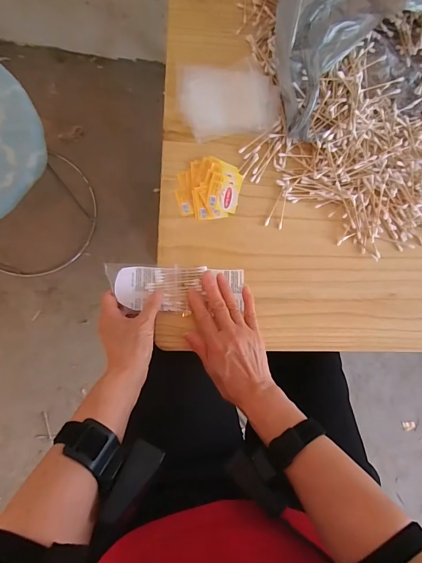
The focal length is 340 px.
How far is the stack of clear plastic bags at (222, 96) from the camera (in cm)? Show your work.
Opposite edges: (177, 101), (280, 101)
Real size ~ 14.2 cm
Apparent size = 280 - 177 = 103 px
Depth = focal length * real size / apparent size = 340 * 14.2 / 103 = 46.9 cm
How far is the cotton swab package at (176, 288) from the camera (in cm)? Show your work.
Opposite edges: (110, 287), (242, 291)
Real size ~ 17.3 cm
Apparent size = sqrt((242 - 110)**2 + (291 - 287)**2) = 132 px
Depth = focal length * real size / apparent size = 340 * 17.3 / 132 = 44.6 cm
